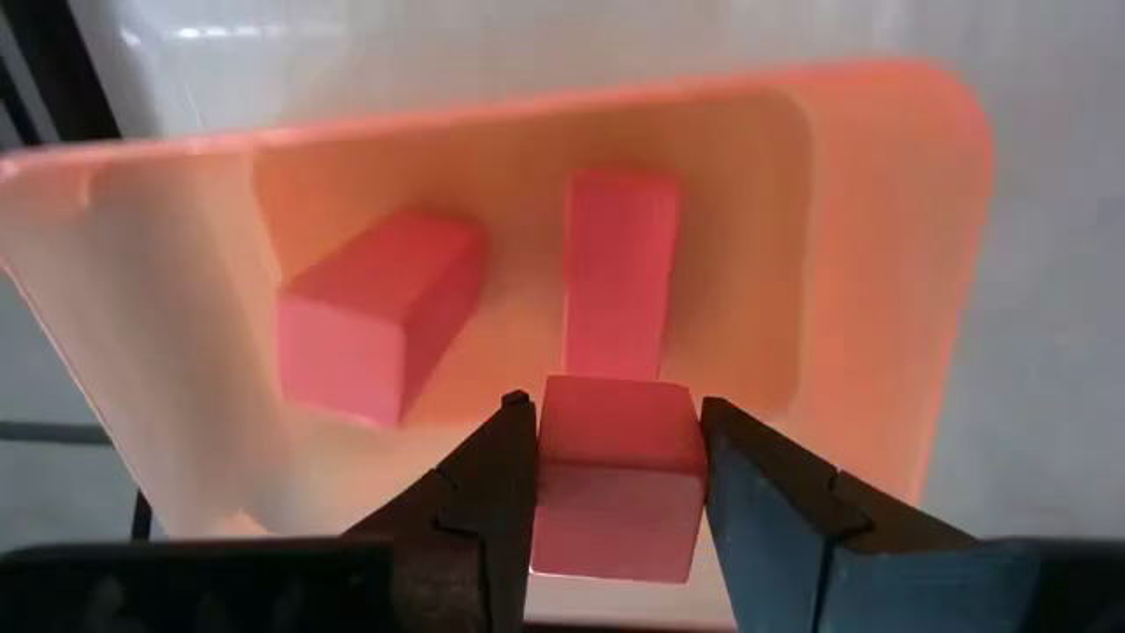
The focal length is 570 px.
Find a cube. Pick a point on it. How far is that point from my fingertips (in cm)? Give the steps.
Where the fingertips would meet: pixel (620, 421), depth ≈ 11.0 cm
Cube: pixel (623, 458), depth ≈ 9.7 cm
Forward = object depth - fingertip depth = 9.7 - 11.0 = -1.3 cm
Right of the fingertips ≈ -0.1 cm
Down from the fingertips ≈ 0.4 cm
Distance = √(forward² + right² + down²) = √((-1.3)² + (-0.1)² + 0.4²) = 1.4 cm
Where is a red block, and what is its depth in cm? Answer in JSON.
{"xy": [377, 308], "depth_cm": 12.2}
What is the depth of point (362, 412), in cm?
13.2
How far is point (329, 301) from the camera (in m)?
0.12
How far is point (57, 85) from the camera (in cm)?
15.5
